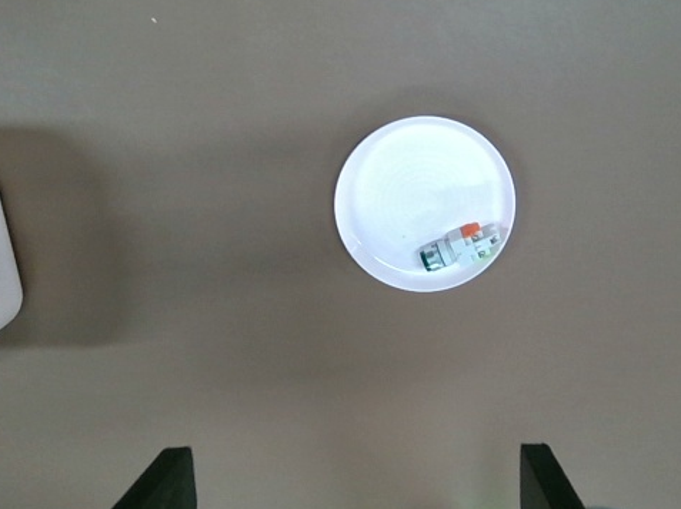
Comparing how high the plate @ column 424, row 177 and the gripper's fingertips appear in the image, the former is higher.
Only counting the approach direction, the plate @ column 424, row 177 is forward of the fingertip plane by 42 cm.
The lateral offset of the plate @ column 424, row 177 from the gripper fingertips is 5 cm right.
